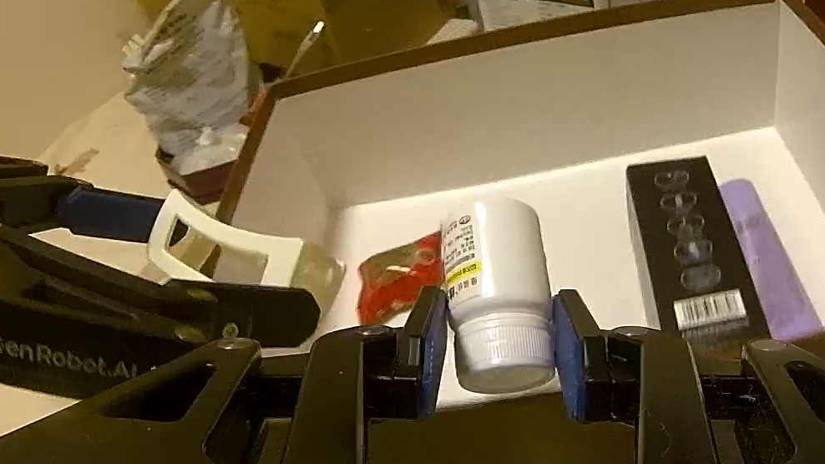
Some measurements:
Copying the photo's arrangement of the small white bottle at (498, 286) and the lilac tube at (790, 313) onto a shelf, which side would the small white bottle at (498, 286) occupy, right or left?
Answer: left
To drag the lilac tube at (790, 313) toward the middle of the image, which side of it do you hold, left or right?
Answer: left
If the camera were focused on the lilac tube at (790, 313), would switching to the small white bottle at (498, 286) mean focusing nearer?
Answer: yes
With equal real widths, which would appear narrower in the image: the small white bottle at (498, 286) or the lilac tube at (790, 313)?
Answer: the lilac tube
